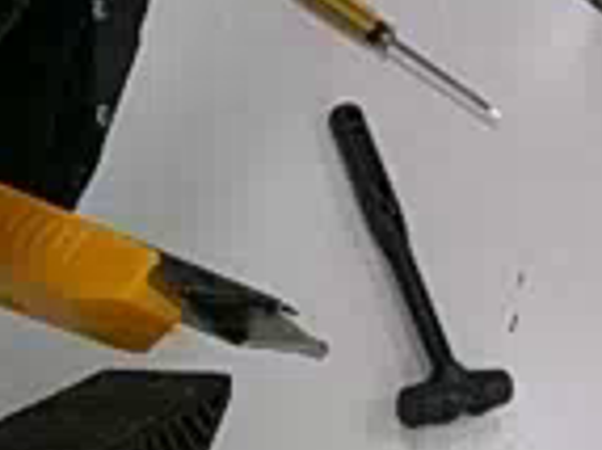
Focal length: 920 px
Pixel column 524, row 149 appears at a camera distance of 68.3 centimeters.
